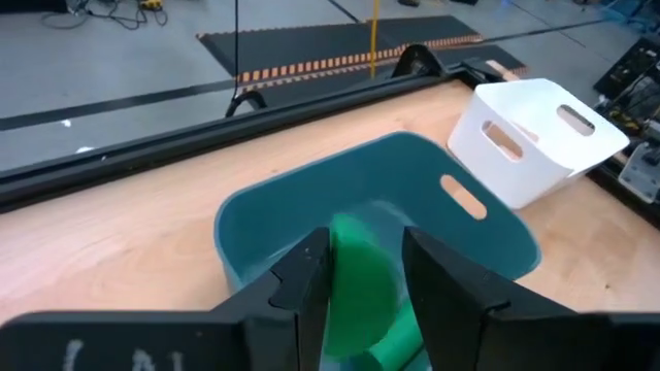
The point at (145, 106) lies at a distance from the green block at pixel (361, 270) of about 1671 mm.
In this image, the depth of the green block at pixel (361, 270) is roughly 92 mm.
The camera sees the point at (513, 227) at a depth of 244 mm.
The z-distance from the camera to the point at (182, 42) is 1869 mm.
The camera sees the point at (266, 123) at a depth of 334 mm.
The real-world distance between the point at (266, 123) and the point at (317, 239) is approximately 260 mm.
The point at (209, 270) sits 238 mm from the camera.
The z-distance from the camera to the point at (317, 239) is 94 mm.
